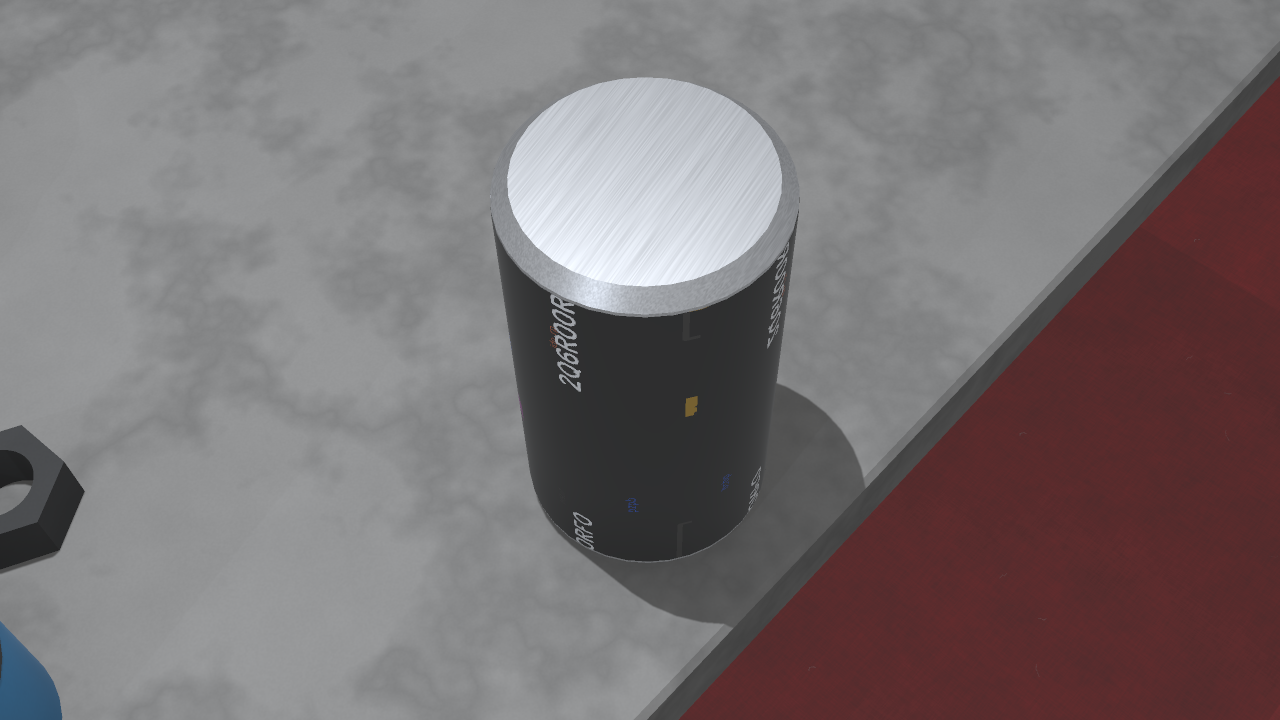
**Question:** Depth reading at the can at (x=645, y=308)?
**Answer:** 11.1 in

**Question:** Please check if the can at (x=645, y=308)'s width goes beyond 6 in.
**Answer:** no

